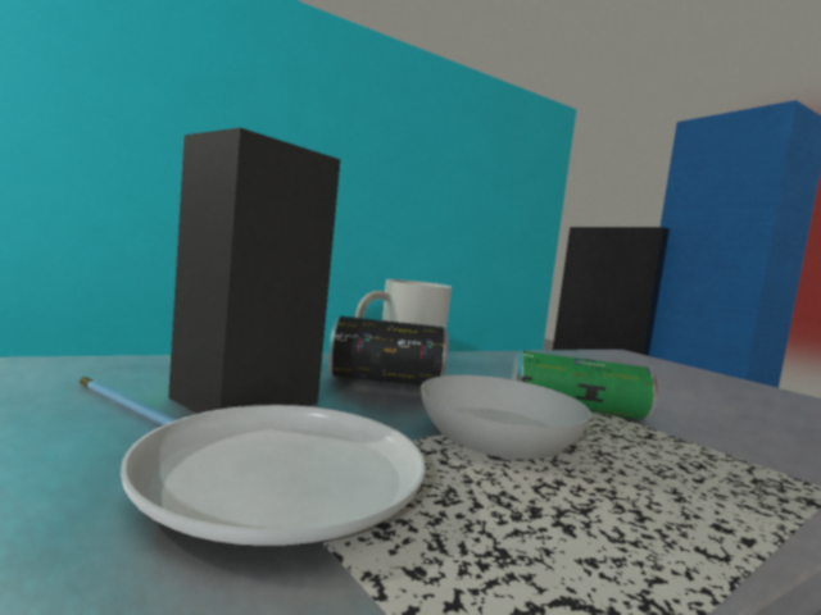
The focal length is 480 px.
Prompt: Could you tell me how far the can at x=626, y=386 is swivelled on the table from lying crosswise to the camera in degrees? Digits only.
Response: 8

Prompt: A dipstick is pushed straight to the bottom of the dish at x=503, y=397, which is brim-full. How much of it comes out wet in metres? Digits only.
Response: 0.03

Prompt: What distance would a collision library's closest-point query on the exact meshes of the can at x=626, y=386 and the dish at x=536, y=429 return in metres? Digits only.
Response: 0.02

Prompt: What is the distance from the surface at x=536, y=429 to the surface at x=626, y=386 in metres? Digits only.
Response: 0.18

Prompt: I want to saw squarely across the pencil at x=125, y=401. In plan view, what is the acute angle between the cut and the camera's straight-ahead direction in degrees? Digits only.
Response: 33

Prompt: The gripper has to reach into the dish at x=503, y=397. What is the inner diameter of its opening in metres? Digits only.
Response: 0.13

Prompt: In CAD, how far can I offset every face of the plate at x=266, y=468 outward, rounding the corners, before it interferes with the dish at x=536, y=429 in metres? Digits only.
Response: 0.04

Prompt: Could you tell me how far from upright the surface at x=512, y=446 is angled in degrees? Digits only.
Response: 34

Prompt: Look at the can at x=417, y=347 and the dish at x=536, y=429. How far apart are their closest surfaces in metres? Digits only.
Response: 0.04

